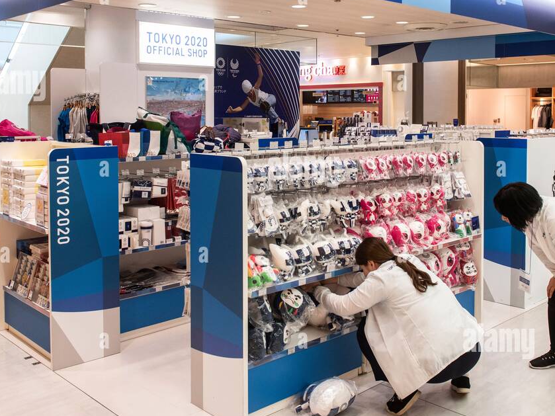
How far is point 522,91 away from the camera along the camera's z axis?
1743 centimetres

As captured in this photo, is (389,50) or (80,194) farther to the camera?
(389,50)

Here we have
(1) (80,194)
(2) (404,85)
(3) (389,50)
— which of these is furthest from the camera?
(2) (404,85)

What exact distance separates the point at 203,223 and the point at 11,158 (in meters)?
2.40

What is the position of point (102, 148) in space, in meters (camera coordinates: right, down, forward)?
(-1.21, -0.41, 4.57)

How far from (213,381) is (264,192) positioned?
110 cm

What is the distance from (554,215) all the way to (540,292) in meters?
2.49

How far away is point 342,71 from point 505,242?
818 cm

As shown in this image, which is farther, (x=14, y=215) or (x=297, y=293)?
(x=14, y=215)

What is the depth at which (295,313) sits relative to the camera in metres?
3.86

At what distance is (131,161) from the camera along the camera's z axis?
5077 millimetres

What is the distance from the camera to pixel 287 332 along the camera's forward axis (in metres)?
3.76

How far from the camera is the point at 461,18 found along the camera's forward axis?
747 cm

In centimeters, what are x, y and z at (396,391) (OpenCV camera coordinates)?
(66, 102, 359)

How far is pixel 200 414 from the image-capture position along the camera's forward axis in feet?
12.3

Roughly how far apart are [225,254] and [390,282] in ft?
2.95

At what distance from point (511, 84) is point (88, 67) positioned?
1351 cm

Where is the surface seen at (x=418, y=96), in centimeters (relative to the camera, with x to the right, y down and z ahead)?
(264, -208, 1208)

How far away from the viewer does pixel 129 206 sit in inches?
201

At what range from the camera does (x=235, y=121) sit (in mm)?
9862

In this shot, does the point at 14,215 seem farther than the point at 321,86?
No

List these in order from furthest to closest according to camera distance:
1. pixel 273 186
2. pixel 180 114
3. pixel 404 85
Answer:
pixel 404 85, pixel 180 114, pixel 273 186

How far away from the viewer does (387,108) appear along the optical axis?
12550 mm
